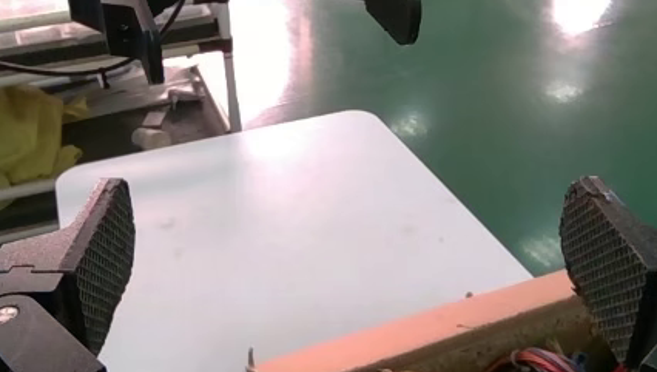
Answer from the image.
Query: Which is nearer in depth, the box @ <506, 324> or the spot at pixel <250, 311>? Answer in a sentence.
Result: In this photo, of the box @ <506, 324> and the spot at pixel <250, 311>, the one closer to the camera is the box @ <506, 324>.
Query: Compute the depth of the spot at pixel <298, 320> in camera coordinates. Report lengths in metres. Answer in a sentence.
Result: The camera is separated from the spot at pixel <298, 320> by 0.773 metres.
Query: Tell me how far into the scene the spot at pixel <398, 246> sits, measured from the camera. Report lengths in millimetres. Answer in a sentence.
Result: The estimated depth of the spot at pixel <398, 246> from the camera is 885 millimetres.
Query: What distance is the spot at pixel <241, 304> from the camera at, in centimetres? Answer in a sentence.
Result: In this image, the depth of the spot at pixel <241, 304> is roughly 78.9 centimetres.
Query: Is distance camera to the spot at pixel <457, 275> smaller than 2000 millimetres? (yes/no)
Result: Yes
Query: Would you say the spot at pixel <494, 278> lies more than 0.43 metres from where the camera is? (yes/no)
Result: Yes
